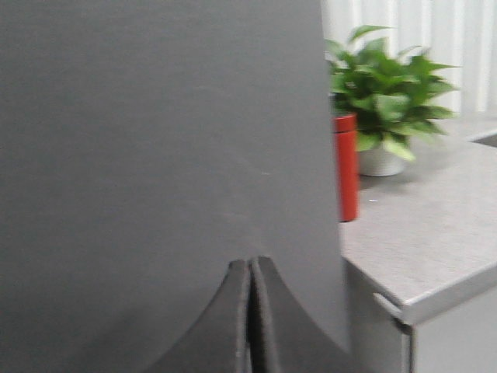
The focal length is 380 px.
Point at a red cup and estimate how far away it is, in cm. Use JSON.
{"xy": [347, 166], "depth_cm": 77.0}
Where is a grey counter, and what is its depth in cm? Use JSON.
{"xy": [427, 234], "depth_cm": 73.2}
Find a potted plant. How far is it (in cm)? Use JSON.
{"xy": [384, 93], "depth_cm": 88.6}
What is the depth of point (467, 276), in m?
0.613
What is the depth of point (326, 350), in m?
0.069
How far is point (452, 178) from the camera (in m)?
0.947
